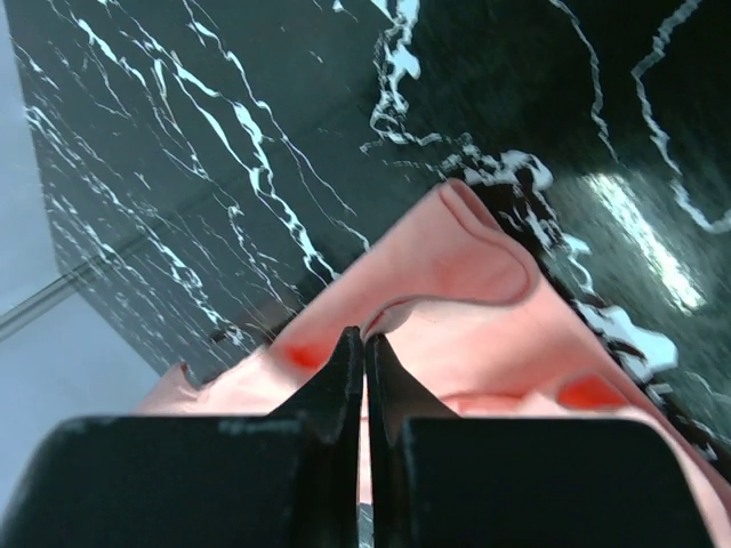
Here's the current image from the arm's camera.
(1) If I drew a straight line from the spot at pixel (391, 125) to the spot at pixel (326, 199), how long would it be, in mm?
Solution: About 62 mm
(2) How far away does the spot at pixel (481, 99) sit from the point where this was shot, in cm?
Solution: About 14.3 cm
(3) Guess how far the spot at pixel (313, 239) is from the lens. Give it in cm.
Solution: About 24.9 cm
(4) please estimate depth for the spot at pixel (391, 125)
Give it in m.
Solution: About 0.170 m
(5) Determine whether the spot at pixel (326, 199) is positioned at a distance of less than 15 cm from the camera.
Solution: No
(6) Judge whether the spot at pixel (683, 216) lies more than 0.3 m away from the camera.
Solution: No
